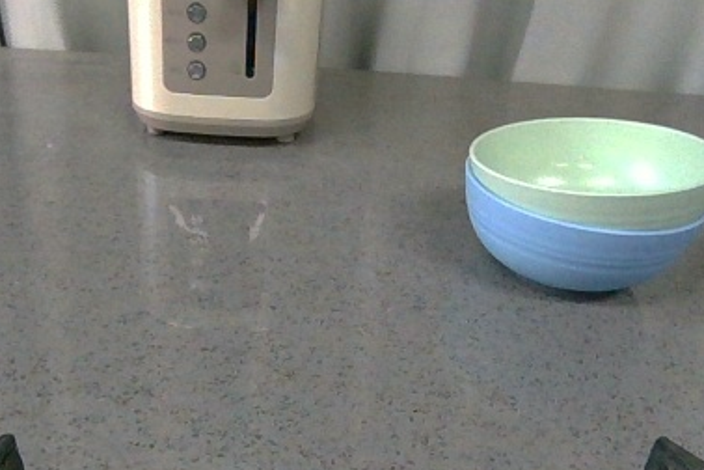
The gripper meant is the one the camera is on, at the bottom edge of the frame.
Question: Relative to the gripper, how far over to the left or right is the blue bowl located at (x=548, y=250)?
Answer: right 0.146 meters

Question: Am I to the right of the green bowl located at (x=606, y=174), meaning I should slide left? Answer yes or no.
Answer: no

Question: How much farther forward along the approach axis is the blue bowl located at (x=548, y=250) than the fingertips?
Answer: 0.278 meters

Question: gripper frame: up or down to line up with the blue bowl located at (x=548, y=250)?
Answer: down

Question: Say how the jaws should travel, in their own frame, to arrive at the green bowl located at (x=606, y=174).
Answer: right 0.210 meters, down 0.090 meters and forward 0.364 meters

